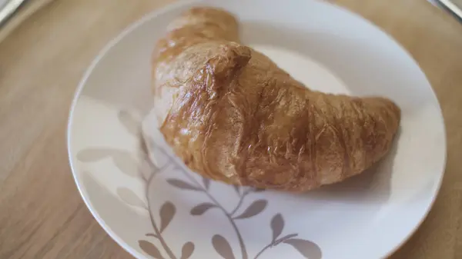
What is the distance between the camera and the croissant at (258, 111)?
About 12.5 inches
